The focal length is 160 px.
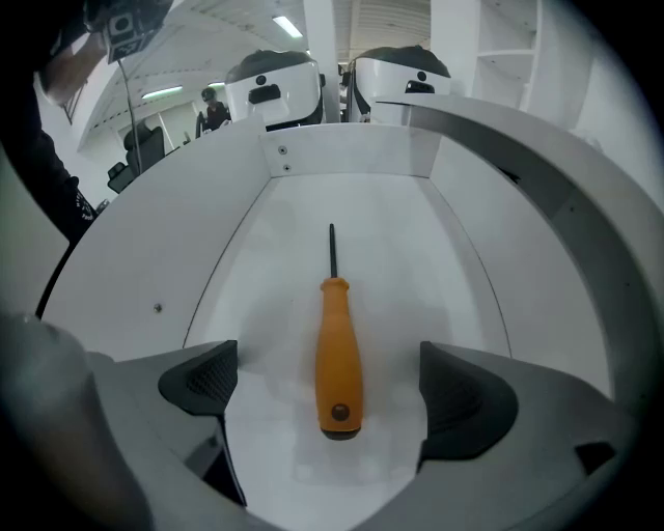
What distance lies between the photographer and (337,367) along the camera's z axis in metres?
0.076

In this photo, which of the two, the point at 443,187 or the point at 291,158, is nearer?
the point at 443,187

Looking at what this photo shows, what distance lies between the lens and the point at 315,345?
0.330ft

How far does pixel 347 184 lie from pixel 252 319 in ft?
0.676

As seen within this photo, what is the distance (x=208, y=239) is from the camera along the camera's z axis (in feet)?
0.432

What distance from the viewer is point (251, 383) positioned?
0.087m

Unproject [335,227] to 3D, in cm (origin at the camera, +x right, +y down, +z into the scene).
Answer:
(0.4, -4.1, 16.1)

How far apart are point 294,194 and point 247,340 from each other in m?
0.185

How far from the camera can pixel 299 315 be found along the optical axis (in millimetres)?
113

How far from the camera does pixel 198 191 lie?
0.368 feet

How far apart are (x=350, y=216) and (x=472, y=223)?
0.139 m

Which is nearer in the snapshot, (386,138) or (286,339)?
(286,339)

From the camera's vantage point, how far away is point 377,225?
160 millimetres

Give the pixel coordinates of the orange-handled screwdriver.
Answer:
[340,352]

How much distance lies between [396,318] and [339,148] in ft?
0.774

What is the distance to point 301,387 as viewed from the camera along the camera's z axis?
0.086 m

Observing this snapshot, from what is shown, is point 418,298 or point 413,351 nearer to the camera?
point 413,351

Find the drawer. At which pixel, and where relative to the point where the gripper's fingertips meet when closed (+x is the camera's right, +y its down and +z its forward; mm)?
(342, 166), offset (24, -210, 114)

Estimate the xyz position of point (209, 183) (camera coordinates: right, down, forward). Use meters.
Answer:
(-0.123, -0.084, 0.122)
